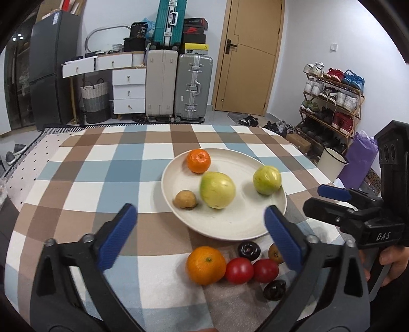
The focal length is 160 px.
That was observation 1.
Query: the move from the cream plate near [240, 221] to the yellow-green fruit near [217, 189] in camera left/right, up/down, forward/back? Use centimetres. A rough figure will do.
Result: Left 4 centimetres, then up 6 centimetres, then forward 0 centimetres
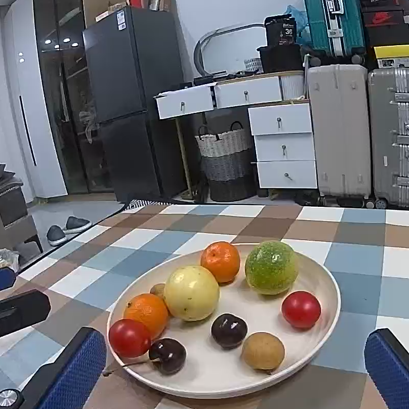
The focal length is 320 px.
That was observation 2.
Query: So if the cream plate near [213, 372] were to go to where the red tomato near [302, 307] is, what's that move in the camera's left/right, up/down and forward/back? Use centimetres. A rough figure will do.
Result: Right 8 centimetres, then up 5 centimetres, then forward 2 centimetres
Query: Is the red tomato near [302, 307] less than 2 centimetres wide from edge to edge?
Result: No
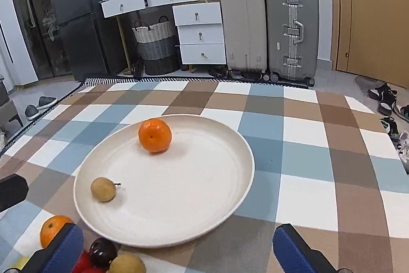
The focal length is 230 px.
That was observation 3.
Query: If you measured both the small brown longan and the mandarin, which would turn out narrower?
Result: The small brown longan
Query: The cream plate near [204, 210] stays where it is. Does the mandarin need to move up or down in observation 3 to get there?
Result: Down
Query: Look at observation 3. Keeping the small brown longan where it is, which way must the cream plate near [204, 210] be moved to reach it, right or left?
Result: Left
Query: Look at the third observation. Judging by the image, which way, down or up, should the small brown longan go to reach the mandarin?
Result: Up
